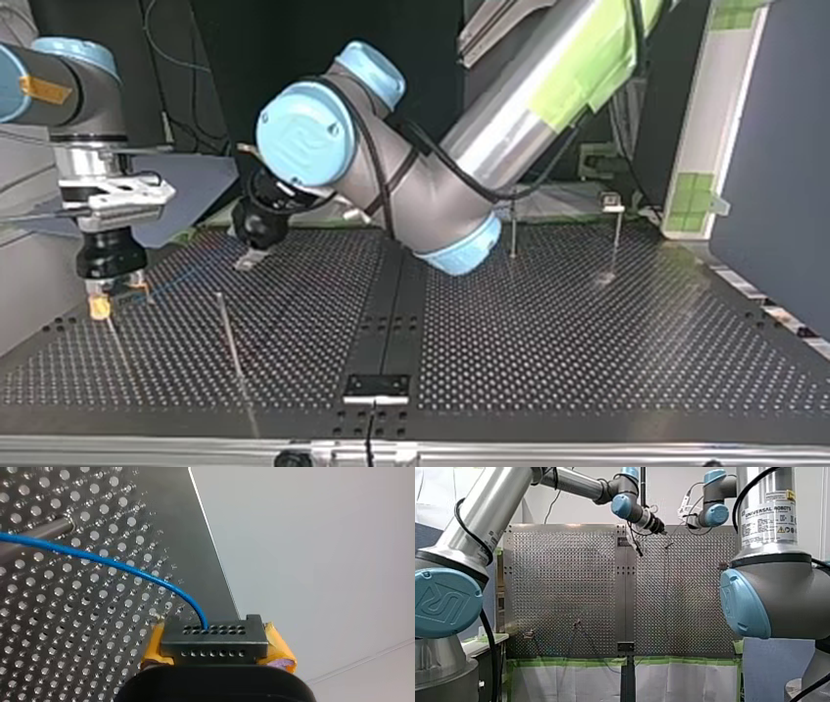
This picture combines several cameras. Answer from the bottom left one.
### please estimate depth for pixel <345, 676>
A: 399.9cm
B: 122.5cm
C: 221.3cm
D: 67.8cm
B

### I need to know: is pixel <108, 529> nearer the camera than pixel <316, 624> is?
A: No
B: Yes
B

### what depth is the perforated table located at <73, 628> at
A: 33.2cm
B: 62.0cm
A

